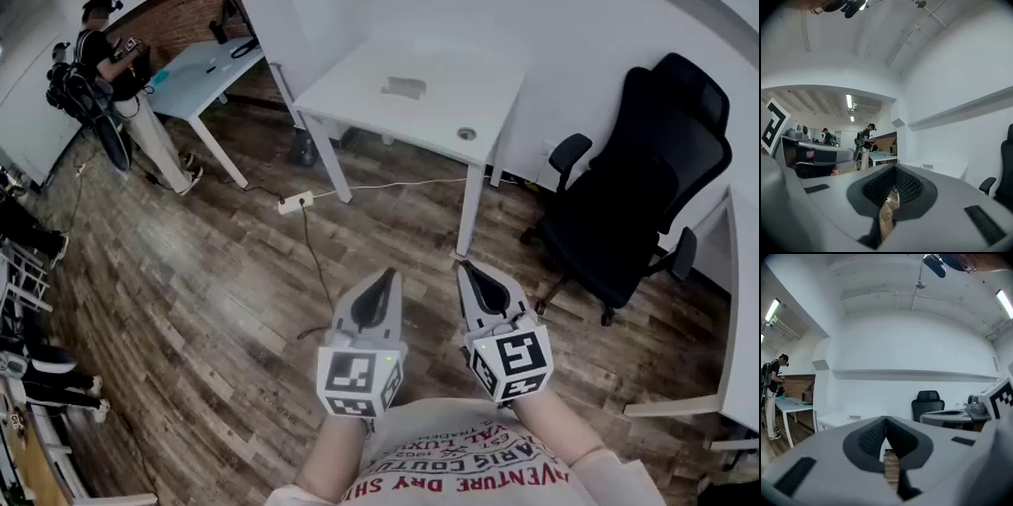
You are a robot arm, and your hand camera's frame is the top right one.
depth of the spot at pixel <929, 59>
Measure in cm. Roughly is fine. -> 100cm
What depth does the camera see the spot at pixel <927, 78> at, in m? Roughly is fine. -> 1.07m
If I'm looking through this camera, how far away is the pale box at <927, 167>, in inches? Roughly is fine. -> 29in
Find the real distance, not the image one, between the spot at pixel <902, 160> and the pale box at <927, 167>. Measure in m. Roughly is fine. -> 0.83m
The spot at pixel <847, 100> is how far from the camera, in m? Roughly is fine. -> 2.95m
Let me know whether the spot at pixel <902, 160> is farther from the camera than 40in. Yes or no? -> yes
